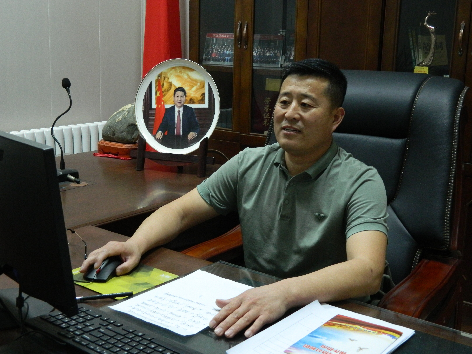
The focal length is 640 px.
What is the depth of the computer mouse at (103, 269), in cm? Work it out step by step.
Edges: (85, 279), (122, 260)
True span: about 9.7 cm
Span in pixels = sqrt((122 - 85)^2 + (279 - 260)^2) = 42 px
Depth = focal length * true span / span in pixels = 640 * 9.7 / 42 = 147.8 cm
